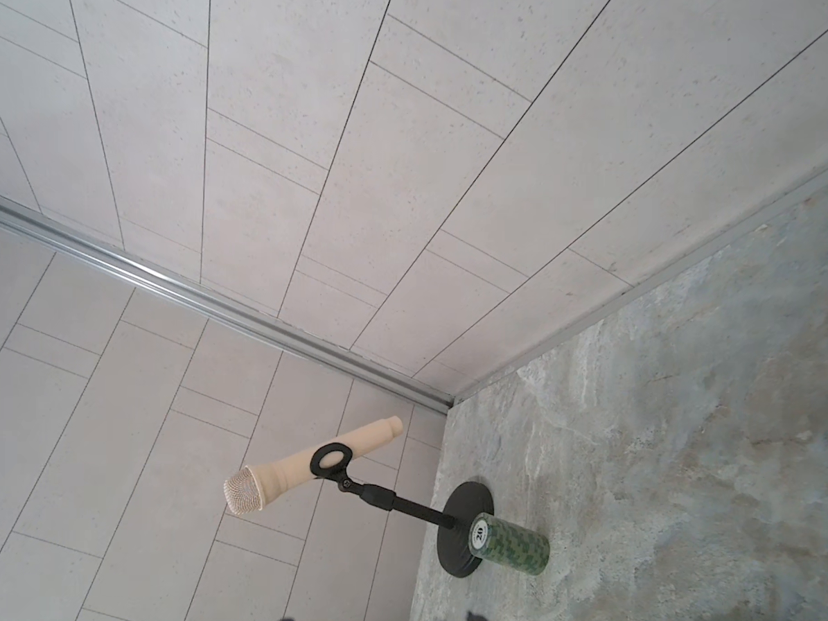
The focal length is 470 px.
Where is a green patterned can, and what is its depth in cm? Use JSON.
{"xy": [507, 545], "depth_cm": 45.0}
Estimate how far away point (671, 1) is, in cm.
28.7
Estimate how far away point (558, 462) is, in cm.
51.3
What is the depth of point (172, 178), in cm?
56.1
